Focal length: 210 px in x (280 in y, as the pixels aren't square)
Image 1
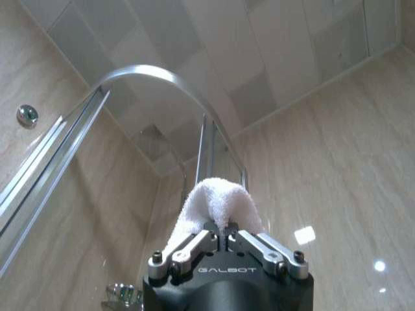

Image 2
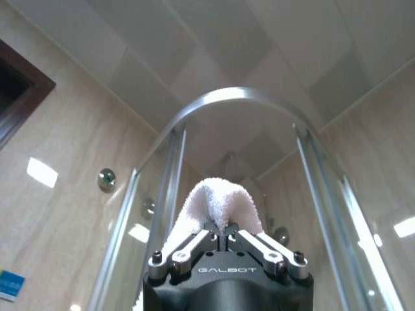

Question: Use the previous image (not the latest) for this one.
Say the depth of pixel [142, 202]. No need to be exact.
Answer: 177 cm

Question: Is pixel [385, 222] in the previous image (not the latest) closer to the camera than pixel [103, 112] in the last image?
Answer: yes

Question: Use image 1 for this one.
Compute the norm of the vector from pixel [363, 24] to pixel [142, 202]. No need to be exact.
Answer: 184 cm

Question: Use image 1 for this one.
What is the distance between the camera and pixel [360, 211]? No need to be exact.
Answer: 97 cm

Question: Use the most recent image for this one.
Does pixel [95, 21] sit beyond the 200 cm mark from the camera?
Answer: no

